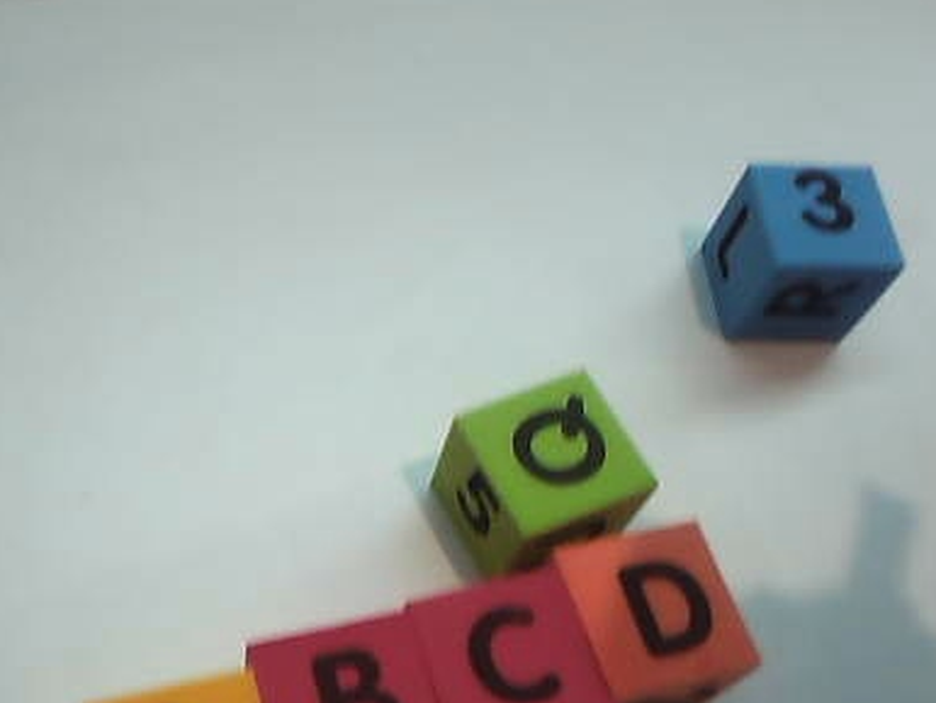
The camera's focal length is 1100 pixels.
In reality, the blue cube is 75 millimetres wide.
